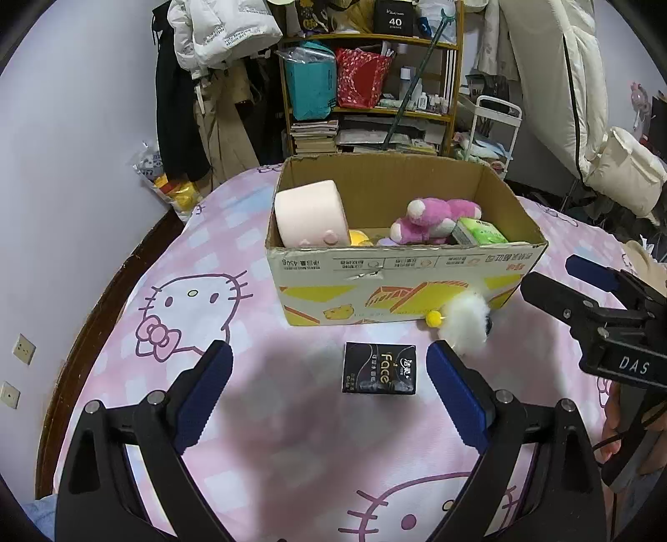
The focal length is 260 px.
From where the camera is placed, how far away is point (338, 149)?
101.8cm

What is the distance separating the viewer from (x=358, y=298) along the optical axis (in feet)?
0.699

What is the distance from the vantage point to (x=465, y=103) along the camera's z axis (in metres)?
0.732

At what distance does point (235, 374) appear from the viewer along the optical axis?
8.68 inches

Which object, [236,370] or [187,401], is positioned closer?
[187,401]

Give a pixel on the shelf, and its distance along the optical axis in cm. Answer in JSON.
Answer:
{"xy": [452, 79], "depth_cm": 74.3}

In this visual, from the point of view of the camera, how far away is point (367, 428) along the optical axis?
18.7 centimetres

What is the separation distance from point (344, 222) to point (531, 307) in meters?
0.266

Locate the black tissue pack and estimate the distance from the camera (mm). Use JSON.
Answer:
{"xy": [378, 368], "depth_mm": 207}

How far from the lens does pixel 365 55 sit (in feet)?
2.260

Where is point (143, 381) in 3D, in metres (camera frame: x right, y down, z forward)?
(-0.207, 0.122, 0.211)

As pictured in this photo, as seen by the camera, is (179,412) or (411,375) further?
(411,375)

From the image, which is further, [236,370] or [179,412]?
[236,370]

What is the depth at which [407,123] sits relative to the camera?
0.935 metres

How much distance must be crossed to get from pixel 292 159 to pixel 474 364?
0.935ft

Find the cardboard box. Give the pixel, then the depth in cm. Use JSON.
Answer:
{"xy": [399, 287], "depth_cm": 20.2}

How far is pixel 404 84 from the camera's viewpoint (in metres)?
0.810

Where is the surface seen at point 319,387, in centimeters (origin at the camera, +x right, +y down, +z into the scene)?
(-0.9, 10.3, 21.3)

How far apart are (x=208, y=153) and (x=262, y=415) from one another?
3.342 feet

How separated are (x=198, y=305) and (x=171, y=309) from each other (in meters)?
0.043
